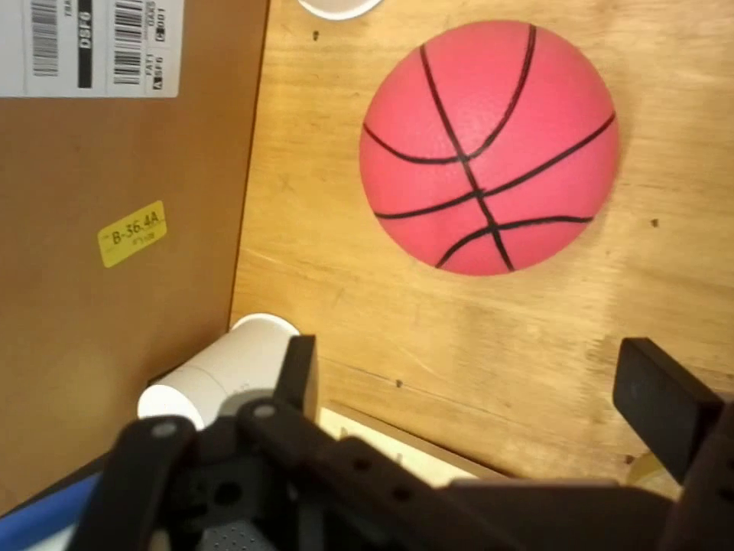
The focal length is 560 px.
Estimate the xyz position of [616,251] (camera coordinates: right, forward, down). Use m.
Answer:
(0.136, 0.307, -0.013)

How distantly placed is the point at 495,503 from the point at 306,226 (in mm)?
325

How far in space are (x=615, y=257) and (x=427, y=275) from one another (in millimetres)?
112

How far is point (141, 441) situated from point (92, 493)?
0.01 m

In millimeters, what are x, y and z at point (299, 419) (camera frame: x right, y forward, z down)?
(-14, 113, 29)

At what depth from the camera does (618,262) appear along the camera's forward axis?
0.31 metres

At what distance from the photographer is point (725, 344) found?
0.964 ft

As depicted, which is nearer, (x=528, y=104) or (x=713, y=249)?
(x=528, y=104)

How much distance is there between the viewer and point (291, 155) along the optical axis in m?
0.39

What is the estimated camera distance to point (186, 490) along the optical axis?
10.5cm

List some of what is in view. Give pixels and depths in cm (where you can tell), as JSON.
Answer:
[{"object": "wooden desk", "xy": [726, 252], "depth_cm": 28.3}, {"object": "red ball", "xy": [488, 149]}, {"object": "white cup", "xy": [218, 375], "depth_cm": 36.9}, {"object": "cardboard box", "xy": [62, 175], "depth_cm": 27.1}]

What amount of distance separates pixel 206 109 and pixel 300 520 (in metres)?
0.30

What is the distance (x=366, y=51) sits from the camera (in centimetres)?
34.6

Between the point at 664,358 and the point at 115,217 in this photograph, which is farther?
the point at 115,217

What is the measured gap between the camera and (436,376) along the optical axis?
0.38m

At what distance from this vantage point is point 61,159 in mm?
268

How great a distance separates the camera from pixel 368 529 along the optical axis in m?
0.08

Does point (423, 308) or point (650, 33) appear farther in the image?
point (423, 308)
